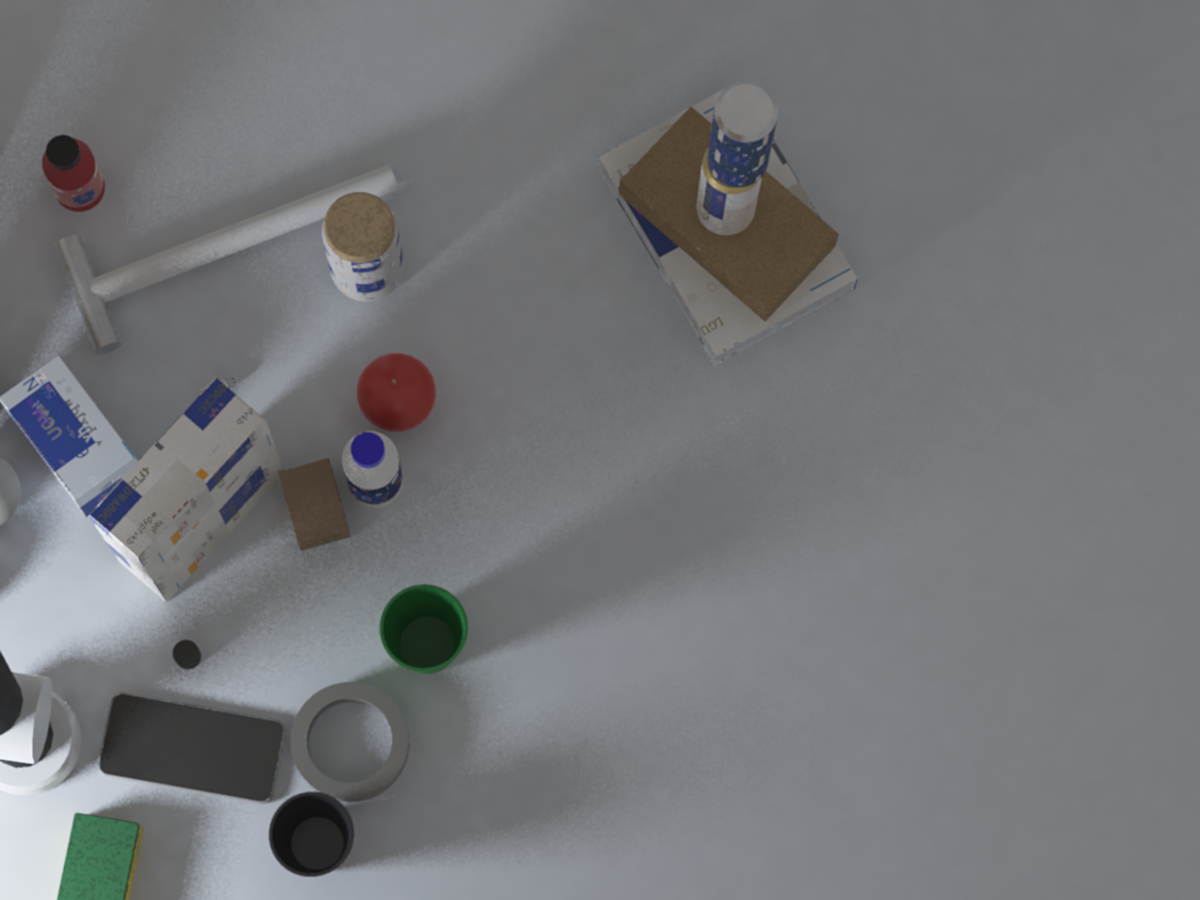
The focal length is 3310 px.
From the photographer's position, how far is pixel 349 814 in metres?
2.877

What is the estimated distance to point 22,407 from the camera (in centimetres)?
295.6

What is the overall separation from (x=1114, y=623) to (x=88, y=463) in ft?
3.066

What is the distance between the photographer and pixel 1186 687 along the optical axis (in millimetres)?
2989

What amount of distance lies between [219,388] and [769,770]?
0.602 meters

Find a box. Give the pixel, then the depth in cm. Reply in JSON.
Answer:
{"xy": [744, 255], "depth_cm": 299.4}

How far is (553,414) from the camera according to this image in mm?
3039

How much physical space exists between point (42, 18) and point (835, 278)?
0.786m

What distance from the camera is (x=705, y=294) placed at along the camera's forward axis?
3.029m

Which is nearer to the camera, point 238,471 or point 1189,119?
point 238,471

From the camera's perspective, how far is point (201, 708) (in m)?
2.966

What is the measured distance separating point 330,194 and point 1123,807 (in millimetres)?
912

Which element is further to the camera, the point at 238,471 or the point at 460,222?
the point at 460,222

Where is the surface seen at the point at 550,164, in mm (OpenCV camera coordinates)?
(-46, -267, 3093)

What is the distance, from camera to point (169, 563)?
2898 mm

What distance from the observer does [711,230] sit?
2990mm

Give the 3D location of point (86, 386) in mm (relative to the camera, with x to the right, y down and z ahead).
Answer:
(-471, -58, 3039)

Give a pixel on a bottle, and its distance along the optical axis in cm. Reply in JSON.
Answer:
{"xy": [372, 469], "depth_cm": 290.8}
